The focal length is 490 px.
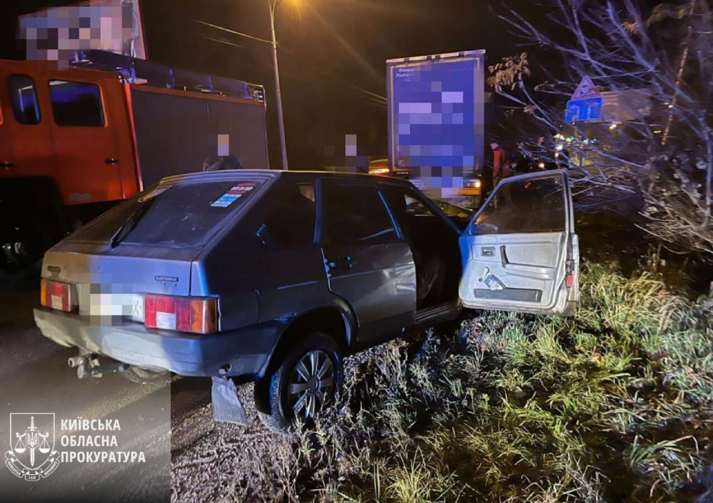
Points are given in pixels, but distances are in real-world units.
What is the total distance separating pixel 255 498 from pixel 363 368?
5.45ft

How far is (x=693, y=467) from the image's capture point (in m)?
2.58

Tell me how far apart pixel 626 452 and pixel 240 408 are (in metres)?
2.20

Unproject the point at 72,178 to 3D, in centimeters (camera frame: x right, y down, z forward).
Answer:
(-402, -103, 687)

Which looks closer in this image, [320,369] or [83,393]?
[320,369]

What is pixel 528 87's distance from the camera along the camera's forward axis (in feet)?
17.7

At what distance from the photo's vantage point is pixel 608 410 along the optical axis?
318 cm

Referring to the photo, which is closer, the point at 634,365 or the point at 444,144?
the point at 634,365

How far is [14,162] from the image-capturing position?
6.21 m

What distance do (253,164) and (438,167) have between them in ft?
13.2

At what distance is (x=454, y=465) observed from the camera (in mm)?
2736

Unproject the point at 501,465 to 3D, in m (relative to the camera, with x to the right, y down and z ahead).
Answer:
(0.81, 1.19, 2.70)

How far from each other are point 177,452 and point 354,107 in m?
27.0

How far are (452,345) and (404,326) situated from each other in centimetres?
83

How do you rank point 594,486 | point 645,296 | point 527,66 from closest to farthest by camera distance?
point 594,486 < point 645,296 < point 527,66

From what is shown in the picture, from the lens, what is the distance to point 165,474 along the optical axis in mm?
2754

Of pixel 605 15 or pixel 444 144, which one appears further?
pixel 444 144

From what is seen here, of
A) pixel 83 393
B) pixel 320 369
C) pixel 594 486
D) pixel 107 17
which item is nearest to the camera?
pixel 594 486

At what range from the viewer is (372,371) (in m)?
3.93

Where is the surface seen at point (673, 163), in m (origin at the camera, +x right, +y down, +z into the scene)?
(2.59, -0.72, 3.96)

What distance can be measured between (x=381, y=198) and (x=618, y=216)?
4412 millimetres

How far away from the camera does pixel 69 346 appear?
10.3 ft

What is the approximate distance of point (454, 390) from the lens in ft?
11.5
